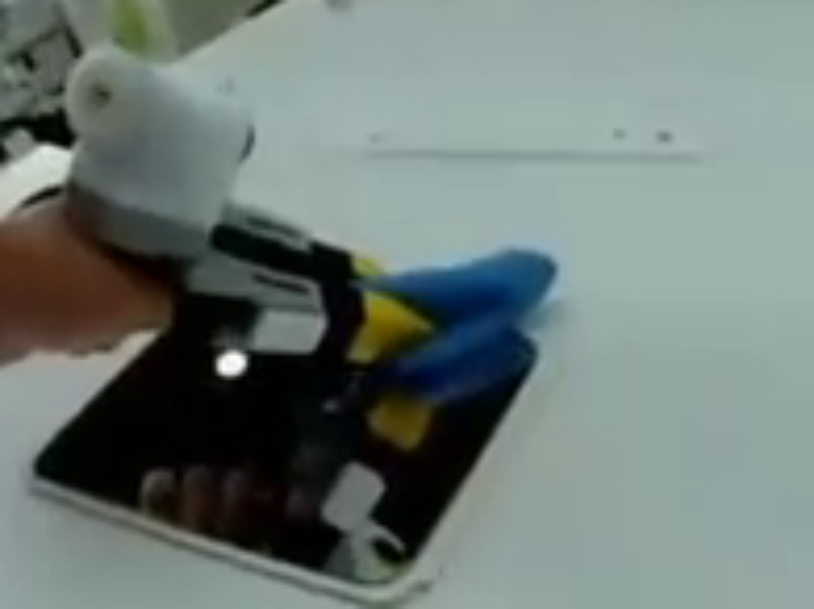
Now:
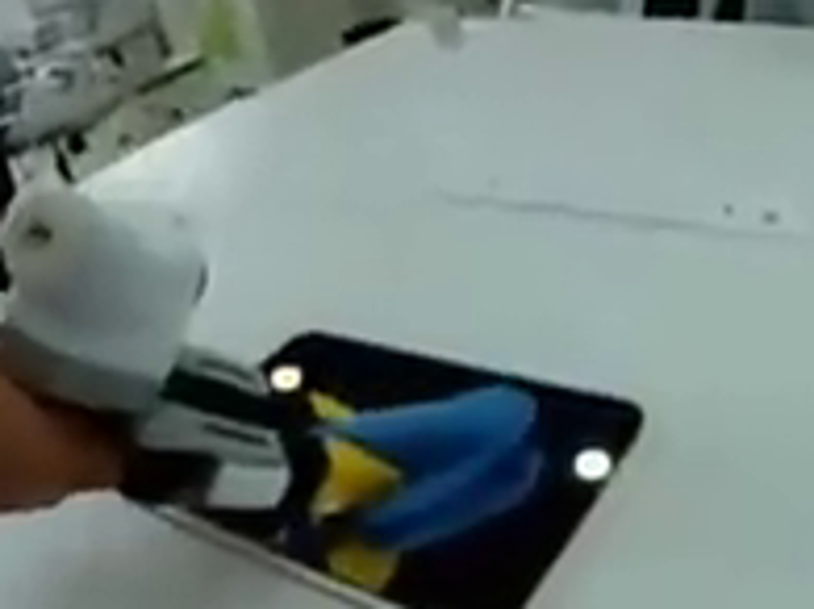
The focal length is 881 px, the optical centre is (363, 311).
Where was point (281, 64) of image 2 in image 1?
[185, 44]
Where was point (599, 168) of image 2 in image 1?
[497, 110]
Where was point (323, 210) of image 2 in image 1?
hidden
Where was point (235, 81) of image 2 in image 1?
hidden
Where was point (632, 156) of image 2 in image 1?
[530, 94]
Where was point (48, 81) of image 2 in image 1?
out of view
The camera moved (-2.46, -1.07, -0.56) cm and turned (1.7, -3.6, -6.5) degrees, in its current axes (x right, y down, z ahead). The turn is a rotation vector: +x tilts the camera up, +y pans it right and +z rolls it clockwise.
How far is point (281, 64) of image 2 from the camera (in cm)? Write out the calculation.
Match in image 1: (185, 44)
Lens distortion: too large to triangulate
Depth ≈ 417.7 cm
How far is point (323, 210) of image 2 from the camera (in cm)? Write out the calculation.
Match in image 1: hidden, so can't triangulate
Depth ≈ 73.3 cm
